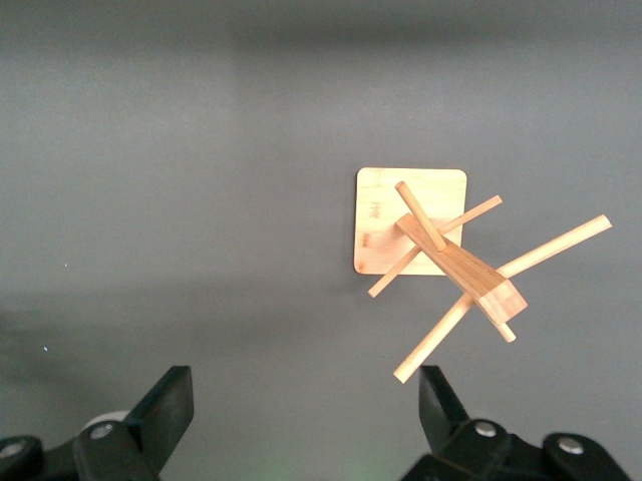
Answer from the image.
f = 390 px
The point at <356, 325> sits 627 mm from the camera.
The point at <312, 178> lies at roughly 580 mm from the camera.
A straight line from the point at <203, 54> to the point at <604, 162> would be 609 mm long.
